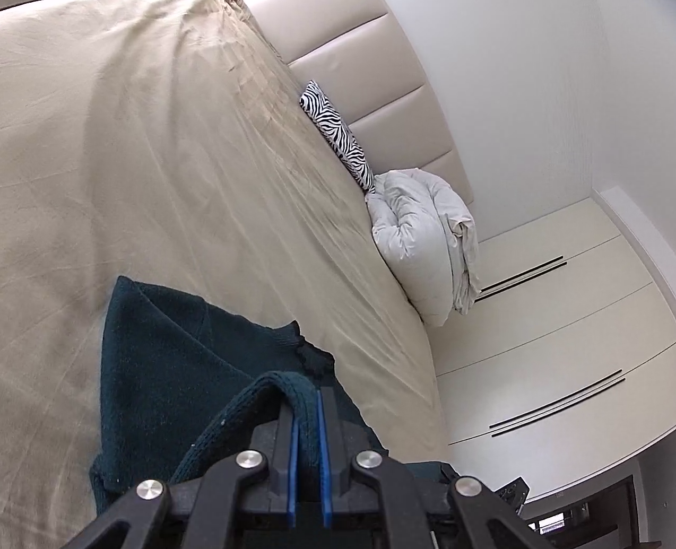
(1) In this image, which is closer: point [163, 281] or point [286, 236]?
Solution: Point [163, 281]
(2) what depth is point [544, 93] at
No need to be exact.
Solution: 1500 mm
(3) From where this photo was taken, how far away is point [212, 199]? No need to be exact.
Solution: 371 mm
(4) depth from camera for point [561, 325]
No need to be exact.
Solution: 1775 mm
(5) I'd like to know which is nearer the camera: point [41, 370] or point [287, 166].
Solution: Point [41, 370]
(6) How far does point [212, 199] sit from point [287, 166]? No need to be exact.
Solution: 364 mm
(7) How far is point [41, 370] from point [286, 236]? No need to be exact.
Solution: 435 mm
